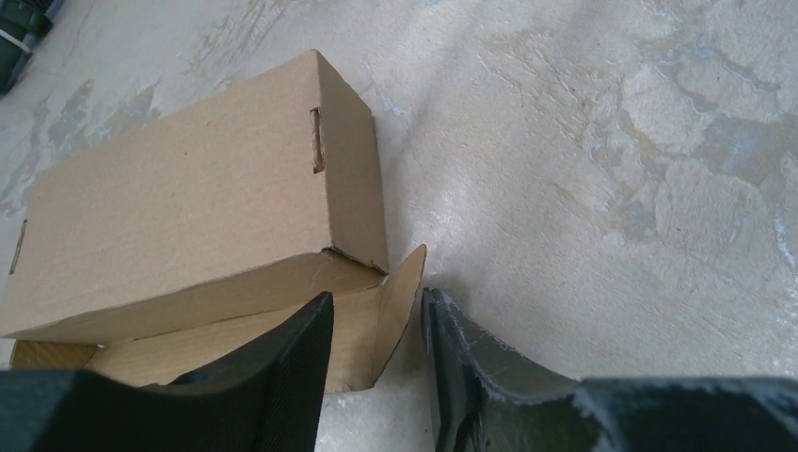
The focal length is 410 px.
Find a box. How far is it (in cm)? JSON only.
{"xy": [189, 188], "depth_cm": 17.3}
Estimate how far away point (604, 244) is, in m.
0.156
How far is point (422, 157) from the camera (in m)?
0.197
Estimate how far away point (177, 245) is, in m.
0.165
